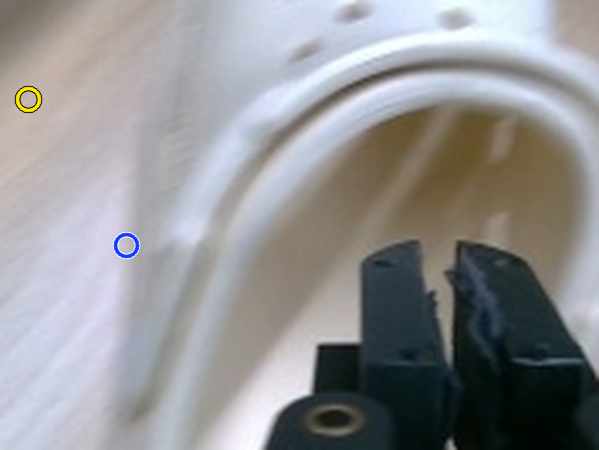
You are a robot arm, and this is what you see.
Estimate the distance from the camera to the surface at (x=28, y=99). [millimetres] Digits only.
223
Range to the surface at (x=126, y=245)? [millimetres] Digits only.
210
